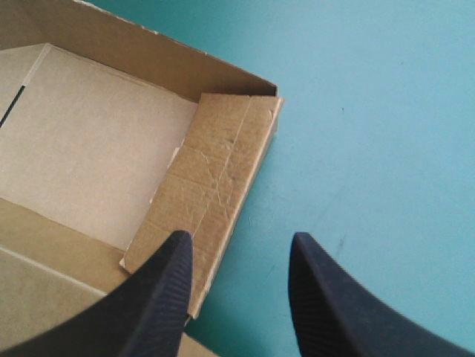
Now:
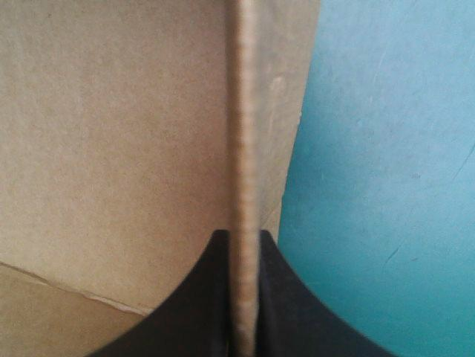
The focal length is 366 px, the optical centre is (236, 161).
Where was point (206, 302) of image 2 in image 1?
on the gripper
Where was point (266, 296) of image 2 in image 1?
on the gripper
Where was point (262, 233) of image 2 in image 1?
on the gripper
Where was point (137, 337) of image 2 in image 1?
on the gripper
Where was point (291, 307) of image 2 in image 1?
on the gripper
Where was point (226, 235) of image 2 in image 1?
on the gripper
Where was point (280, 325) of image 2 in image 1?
on the gripper
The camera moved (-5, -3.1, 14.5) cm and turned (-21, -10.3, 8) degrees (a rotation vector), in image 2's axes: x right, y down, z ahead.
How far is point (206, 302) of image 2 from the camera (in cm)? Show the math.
Same point in image 1: it moves with the camera, so can't triangulate
Estimated depth ≈ 7.8 cm
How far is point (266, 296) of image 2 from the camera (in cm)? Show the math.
Same point in image 1: it moves with the camera, so can't triangulate
Estimated depth ≈ 8.1 cm
